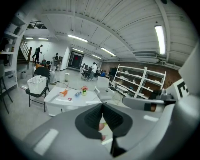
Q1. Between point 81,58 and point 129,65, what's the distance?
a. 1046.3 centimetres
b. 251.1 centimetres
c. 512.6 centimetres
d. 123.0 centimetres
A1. c

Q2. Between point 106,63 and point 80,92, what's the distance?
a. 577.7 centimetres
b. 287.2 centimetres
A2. a

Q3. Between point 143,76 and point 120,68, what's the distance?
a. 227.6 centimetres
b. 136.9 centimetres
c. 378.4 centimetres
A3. a

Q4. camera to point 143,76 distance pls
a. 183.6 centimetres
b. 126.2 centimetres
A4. a

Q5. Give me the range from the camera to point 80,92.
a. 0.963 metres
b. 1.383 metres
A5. a

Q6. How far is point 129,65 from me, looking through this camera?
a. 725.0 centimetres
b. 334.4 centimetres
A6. b

